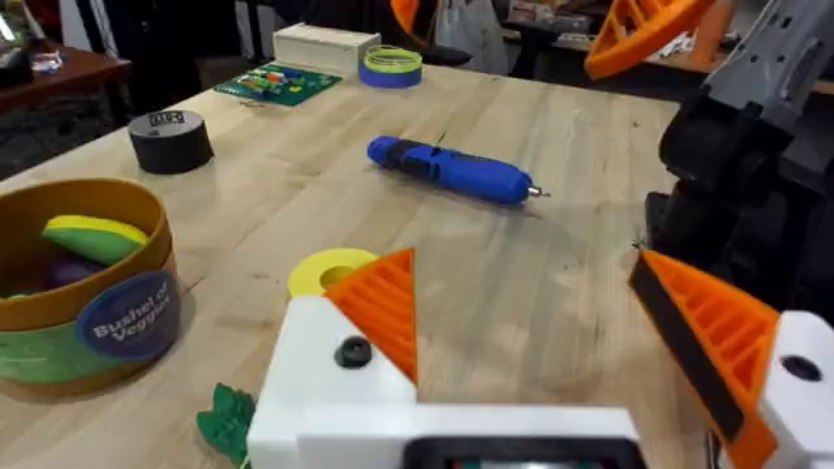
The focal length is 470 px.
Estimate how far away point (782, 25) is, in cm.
34.1
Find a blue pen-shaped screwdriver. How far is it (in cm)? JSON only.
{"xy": [448, 170], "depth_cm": 54.3}
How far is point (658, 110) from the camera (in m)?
0.828
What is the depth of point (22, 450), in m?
0.289
